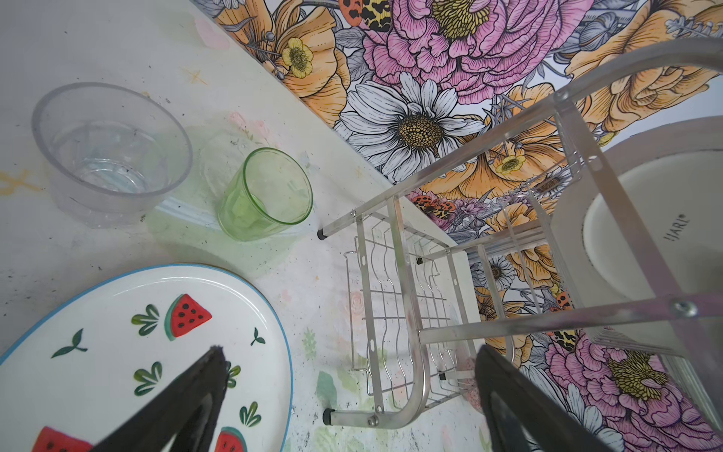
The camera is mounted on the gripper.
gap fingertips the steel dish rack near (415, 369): 17.9 cm
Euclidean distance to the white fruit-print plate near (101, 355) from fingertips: 20.6 cm
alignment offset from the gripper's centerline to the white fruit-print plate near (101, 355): 18.0 cm left, 7.9 cm down
